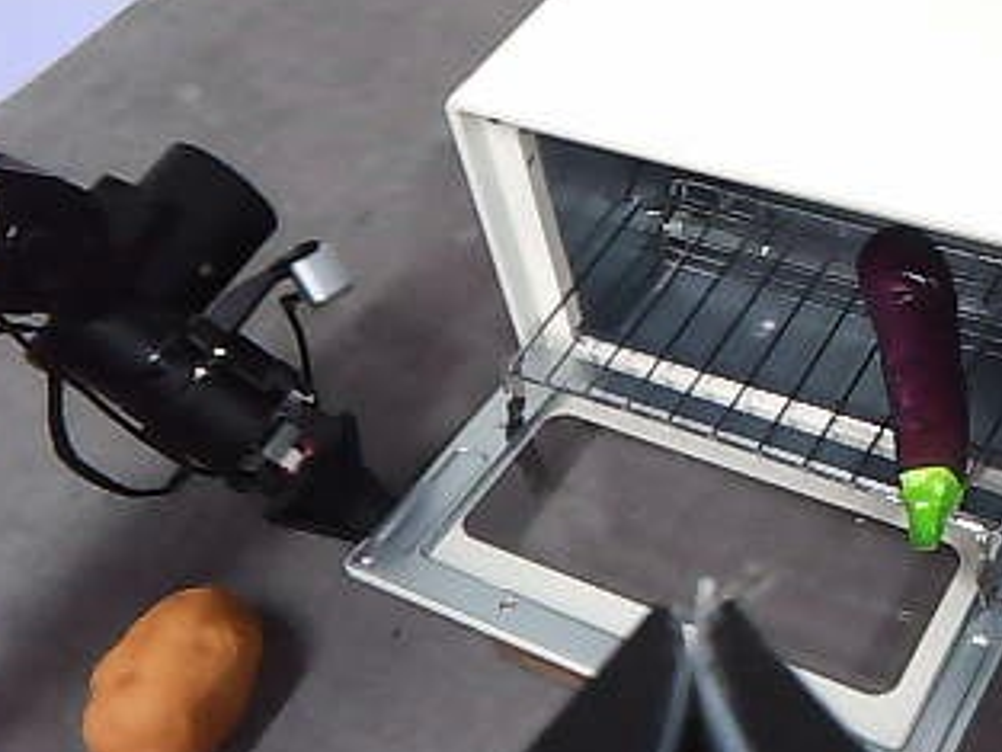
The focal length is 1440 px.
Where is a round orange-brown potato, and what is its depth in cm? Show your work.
Pixel: (171, 692)
Edge pixels: (122, 641), (227, 734)
Span in the image = sqrt((227 - 122)^2 + (734 - 641)^2) = 140 px
Real span: about 6.2 cm
Distance = focal length * real span / span in the image = 1440 * 6.2 / 140 = 63.8 cm
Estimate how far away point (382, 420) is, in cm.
78.9
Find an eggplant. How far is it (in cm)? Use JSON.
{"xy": [904, 276], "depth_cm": 63.4}
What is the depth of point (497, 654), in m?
0.680
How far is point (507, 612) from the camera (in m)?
0.645
